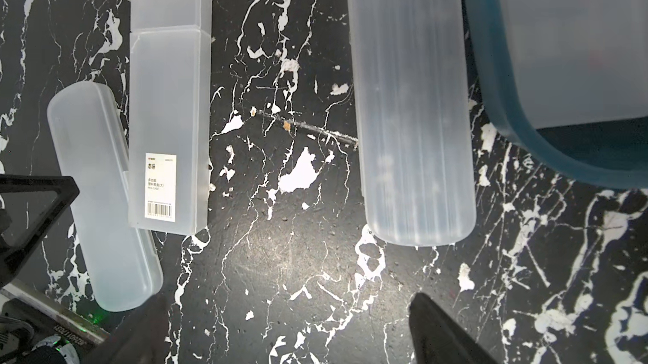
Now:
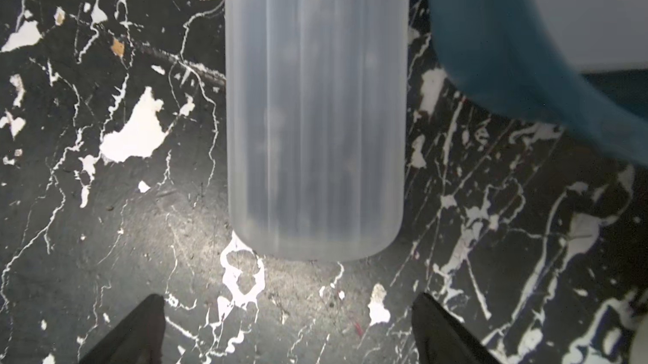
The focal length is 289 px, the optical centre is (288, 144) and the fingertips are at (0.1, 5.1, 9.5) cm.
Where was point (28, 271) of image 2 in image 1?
[237, 259]
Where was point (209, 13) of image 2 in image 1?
[340, 102]
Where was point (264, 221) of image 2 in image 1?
[386, 222]
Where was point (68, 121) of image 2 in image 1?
[259, 169]
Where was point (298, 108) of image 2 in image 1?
[401, 153]
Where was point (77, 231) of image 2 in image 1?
[266, 234]
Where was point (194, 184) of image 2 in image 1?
[336, 203]
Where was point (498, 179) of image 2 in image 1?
[543, 191]
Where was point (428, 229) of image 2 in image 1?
[496, 226]
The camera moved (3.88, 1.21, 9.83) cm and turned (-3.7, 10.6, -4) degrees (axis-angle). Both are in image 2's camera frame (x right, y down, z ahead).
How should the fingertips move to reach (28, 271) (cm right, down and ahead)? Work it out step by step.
In image 1: (237, 259)
Lens distortion: small
Without the rotation = (237, 259) rotated by (3.7, -10.6, 4) degrees = (174, 238)
Disparity in x = 174 - 28 = 146 px
Pixels from centre = 174 - 288 = -114 px
Depth = (focal length × move right - pixels from centre × move ahead) / disparity = (289 × 3.88 - (-114) × 9.83) / 146 = (1121.32 - (-1120.62)) / 146 = 2241.94 / 146 = 15.4 cm
Right of the camera ≈ -13.9 cm
Down from the camera ≈ 6.3 cm
From the fingertips = (right, down, depth) - fingertips = (-13.9, 6.3, 15.4) - (0.1, 5.1, 9.5) = (-14.0, 1.2, 5.9) cm
Between the fingers? no
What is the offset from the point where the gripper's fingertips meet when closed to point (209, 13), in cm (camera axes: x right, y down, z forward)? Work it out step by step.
In image 1: (340, 102)
Lens distortion: small
Without the rotation = (340, 102) rotated by (3.7, -10.6, 4) degrees = (290, 85)
Disparity in x = 290 - 209 = 81 px
Pixels from centre = 290 - 288 = 2 px
Depth = (focal length × move right - pixels from centre × move ahead) / disparity = (289 × 3.88 - 2 × 9.83) / 81 = (1121.32 - 19.66) / 81 = 1101.66 / 81 = 13.6 cm
Right of the camera ≈ -3.8 cm
Down from the camera ≈ -5.8 cm
From the fingertips = (right, down, depth) - fingertips = (-3.8, -5.8, 13.6) - (0.1, 5.1, 9.5) = (-3.9, -10.9, 4.1) cm
Between the fingers? no
